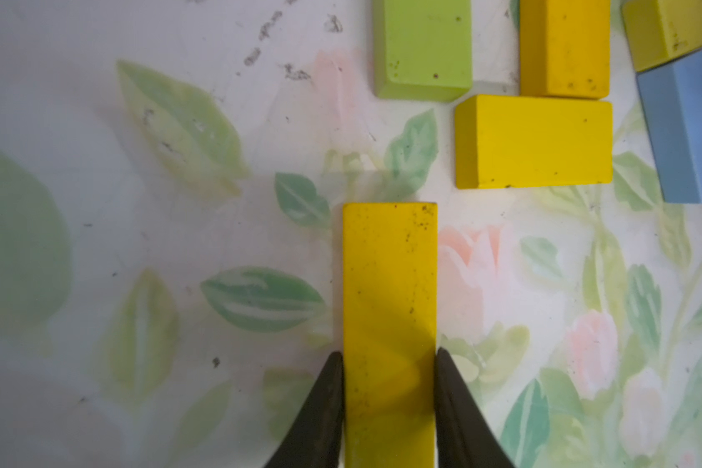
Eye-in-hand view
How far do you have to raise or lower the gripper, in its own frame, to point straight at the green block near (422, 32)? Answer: It's 9.5 cm up in the gripper's frame.
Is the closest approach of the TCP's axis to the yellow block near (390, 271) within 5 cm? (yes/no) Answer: yes
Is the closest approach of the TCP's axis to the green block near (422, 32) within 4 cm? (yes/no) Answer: no
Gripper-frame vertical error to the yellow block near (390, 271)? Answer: It's 3.3 cm up.
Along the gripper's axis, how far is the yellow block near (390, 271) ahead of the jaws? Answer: Around 0.6 cm to go.
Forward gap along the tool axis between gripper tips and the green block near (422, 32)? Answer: Roughly 3.8 cm.
